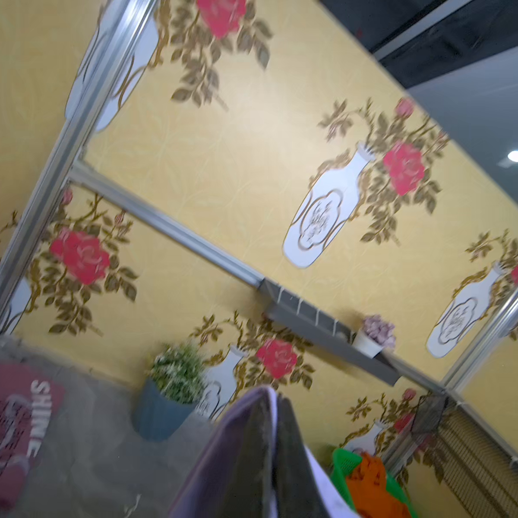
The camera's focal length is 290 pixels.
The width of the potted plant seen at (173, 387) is 12.1 cm.
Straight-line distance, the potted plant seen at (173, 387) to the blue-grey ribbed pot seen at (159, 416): 5.9 cm.
